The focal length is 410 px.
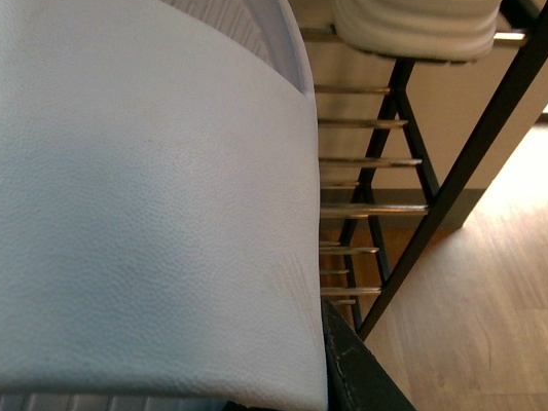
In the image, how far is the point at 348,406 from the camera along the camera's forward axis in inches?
2.53

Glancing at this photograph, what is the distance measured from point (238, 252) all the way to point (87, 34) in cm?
4.4

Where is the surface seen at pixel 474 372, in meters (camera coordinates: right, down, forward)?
(0.304, 0.253, 0.608)

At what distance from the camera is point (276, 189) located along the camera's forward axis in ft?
0.237

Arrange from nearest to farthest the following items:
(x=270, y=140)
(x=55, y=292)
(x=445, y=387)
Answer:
(x=55, y=292), (x=270, y=140), (x=445, y=387)

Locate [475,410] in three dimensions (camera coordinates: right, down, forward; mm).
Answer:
(291, 296, 577)

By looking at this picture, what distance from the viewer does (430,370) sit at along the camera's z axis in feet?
1.987

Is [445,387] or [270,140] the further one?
[445,387]

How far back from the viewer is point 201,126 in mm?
67

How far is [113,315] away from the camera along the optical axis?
0.174 ft

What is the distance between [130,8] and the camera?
0.074 meters

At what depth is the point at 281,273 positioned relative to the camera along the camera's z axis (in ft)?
0.219

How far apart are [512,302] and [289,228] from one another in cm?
75.3

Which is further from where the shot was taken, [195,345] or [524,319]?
[524,319]

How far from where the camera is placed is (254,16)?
0.365 feet

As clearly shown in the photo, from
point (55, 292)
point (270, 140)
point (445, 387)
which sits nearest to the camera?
point (55, 292)

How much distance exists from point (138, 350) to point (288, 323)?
0.078ft

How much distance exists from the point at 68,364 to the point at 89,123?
0.034 metres

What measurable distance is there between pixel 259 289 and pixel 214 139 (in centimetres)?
2.5

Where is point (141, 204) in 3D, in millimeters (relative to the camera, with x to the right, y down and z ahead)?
(-19, 0, 58)

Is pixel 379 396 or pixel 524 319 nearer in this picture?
pixel 379 396

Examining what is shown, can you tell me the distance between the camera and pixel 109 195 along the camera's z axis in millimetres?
58

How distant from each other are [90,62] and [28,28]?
12mm
